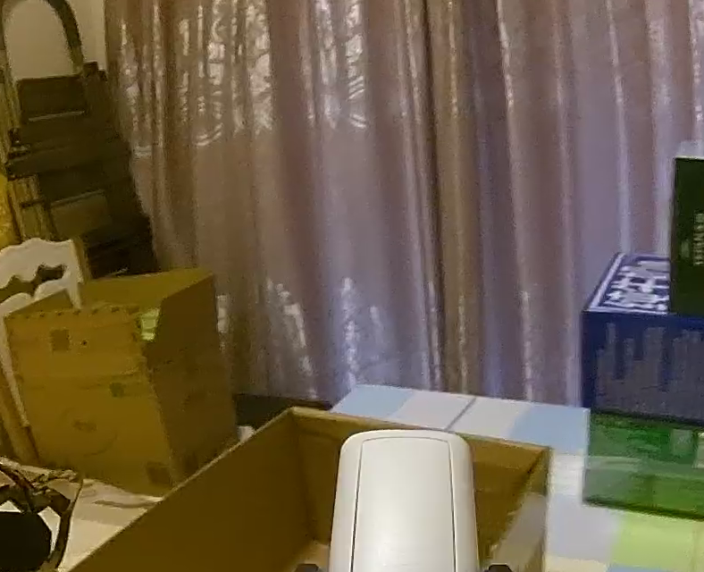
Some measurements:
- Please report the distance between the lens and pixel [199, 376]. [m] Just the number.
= 1.33
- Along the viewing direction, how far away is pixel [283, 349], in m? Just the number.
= 1.95
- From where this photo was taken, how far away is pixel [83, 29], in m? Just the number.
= 1.93
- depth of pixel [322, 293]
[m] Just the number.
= 1.85
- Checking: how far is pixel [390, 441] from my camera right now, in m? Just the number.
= 0.17
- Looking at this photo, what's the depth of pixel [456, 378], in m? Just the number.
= 1.67
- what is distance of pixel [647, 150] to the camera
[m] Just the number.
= 1.38
